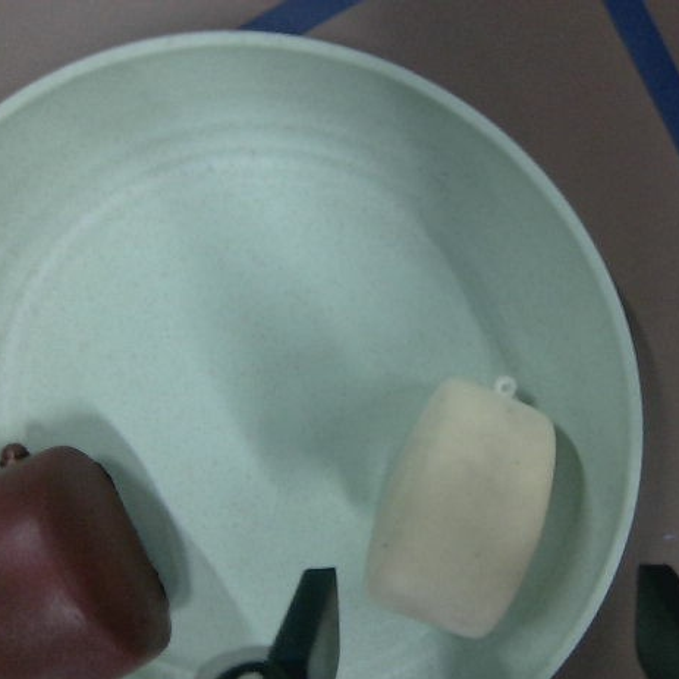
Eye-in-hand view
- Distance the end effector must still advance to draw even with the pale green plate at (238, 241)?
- About 33 mm
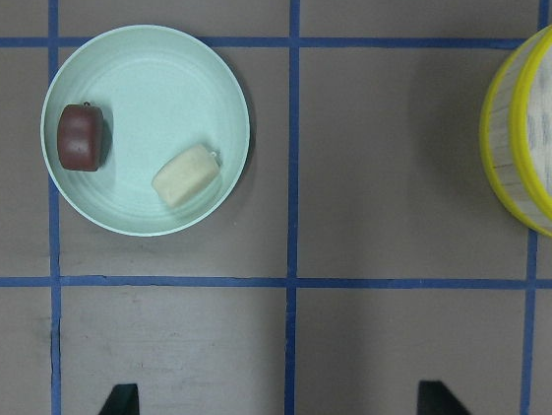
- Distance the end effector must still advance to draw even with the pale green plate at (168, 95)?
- About 309 mm
